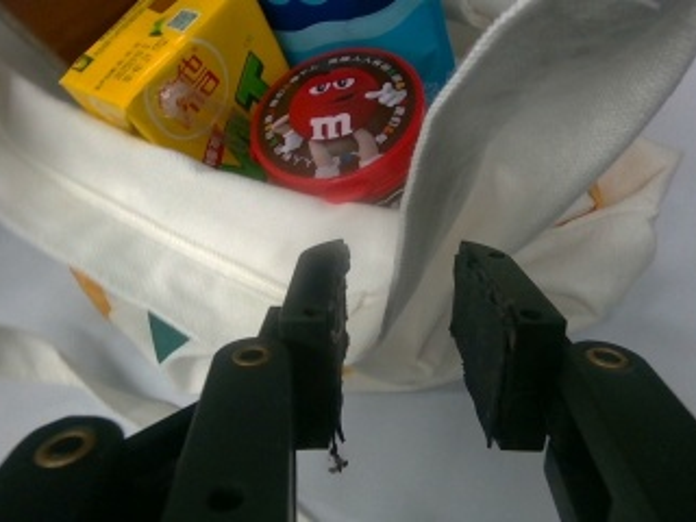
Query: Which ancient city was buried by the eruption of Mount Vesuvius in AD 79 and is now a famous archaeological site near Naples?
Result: The city was Pompeii.
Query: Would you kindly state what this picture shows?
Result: The picture shows a robotic or hand-held gripper in front of an open cloth bag containing several colourful packaged goods.
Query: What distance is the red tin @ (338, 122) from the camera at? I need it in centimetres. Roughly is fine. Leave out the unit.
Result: 16
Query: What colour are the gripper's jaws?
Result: The gripper's jaws are black.
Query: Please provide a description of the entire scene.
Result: A pale fabric bag lies open on a light surface, holding a yellow box, a round red container with a cartoon character on its lid, and a blue package. The two dark jaws of a gripper extend into the foreground, positioned in front of the bag's strap. Small orange and green shapes are visible on the fabric.
